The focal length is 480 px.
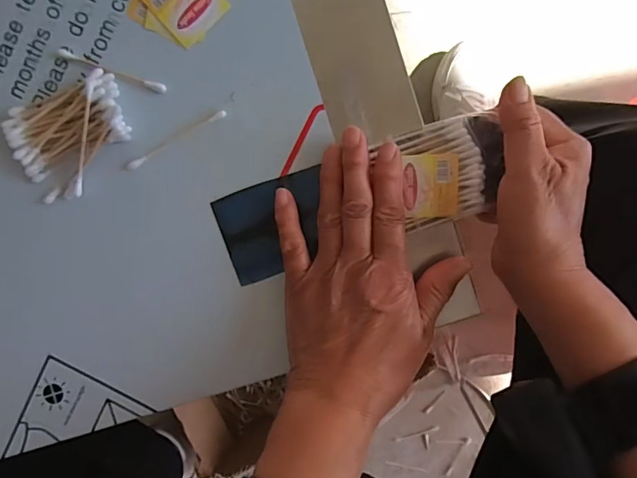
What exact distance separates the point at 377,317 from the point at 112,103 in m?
0.216

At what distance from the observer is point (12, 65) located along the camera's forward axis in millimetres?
322

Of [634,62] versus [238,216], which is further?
[634,62]

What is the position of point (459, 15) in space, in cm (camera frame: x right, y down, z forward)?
(21.9, -34.4, 74.0)

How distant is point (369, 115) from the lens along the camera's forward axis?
1.008ft

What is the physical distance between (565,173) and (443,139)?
0.073 m

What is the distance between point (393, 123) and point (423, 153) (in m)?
0.029

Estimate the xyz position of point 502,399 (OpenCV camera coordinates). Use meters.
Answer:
(0.102, 0.089, 0.259)

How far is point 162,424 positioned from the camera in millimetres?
715

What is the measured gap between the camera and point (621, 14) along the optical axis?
2.389 ft

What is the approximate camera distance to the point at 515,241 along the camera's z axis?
27.1cm

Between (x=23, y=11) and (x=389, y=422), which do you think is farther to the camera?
(x=389, y=422)

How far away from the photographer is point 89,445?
17.87 inches

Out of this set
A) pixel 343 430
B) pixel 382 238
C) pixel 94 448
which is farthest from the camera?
pixel 94 448

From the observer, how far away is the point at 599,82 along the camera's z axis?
0.742 metres

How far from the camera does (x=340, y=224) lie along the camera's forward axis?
0.293 metres

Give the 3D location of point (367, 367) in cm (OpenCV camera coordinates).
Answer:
(2.8, 7.3, 26.8)

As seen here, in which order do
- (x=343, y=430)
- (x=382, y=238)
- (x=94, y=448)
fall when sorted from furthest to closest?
(x=94, y=448)
(x=382, y=238)
(x=343, y=430)

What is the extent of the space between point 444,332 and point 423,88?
38.6 centimetres

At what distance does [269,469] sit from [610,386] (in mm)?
182

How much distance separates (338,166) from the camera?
29.6cm

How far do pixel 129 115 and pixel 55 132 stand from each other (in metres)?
0.047

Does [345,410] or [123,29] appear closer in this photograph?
[345,410]
